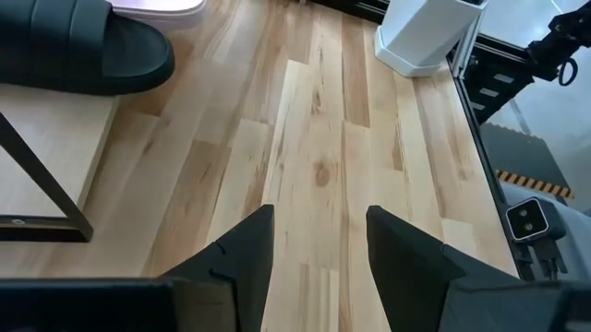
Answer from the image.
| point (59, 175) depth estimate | 23 cm |
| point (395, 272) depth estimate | 8 cm |
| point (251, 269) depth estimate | 7 cm |
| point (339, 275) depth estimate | 30 cm |
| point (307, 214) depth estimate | 33 cm |
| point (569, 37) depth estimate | 61 cm |
